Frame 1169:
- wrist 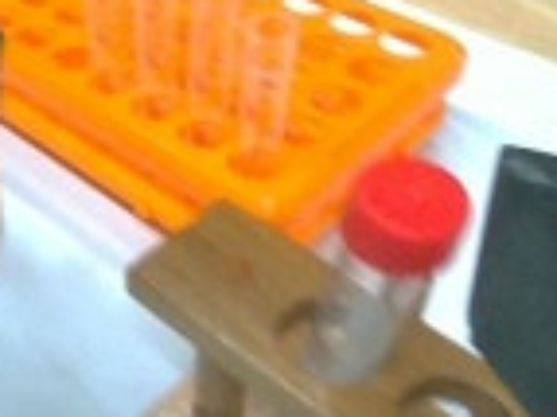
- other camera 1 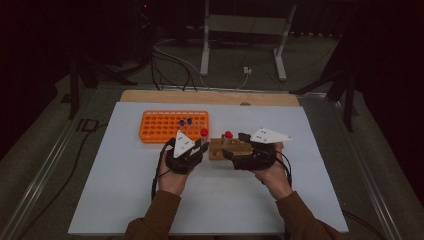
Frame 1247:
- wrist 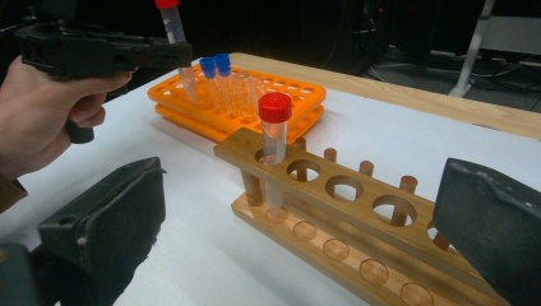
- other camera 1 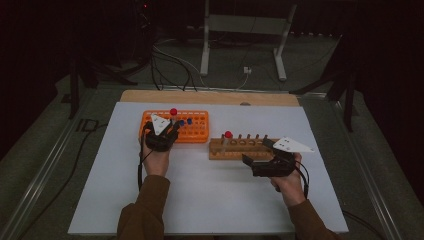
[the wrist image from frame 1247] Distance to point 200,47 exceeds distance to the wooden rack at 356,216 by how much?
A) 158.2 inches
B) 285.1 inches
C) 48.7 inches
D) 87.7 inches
C) 48.7 inches
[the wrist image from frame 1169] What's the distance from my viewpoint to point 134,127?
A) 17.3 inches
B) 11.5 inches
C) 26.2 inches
B) 11.5 inches
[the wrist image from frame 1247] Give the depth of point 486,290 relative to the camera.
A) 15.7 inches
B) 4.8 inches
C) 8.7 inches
B) 4.8 inches
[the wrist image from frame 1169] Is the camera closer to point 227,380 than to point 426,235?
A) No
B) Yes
A) No
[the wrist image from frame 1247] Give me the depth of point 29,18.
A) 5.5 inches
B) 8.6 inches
B) 8.6 inches
